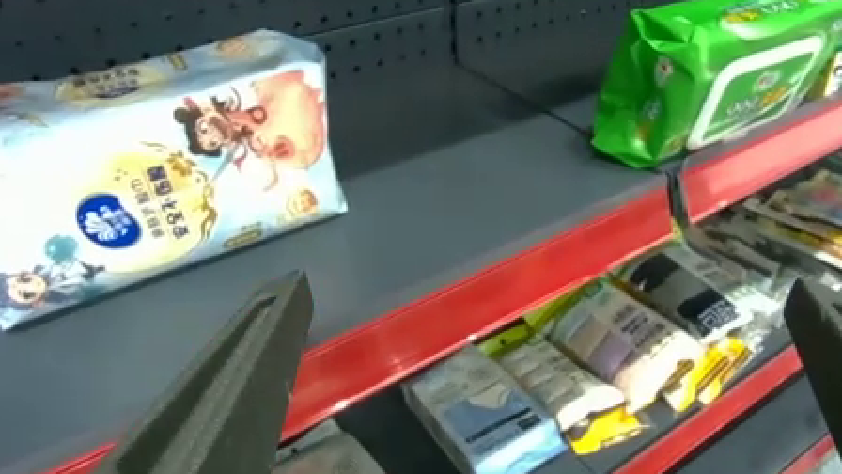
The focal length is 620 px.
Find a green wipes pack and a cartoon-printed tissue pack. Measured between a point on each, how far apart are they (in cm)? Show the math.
Green wipes pack: pixel (722, 61), depth ≈ 41.0 cm
Cartoon-printed tissue pack: pixel (113, 155), depth ≈ 33.3 cm
Gap across the image ≈ 36.7 cm
Depth gap = 41.0 - 33.3 = 7.7 cm
Straight-line distance = √(gap across the image² + depth gap²) = √(36.7² + 7.7²) = 37.5 cm
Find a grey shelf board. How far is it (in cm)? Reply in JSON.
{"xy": [452, 200], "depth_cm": 44.5}
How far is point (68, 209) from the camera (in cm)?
33.7
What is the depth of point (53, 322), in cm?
37.0
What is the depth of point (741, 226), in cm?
106.0
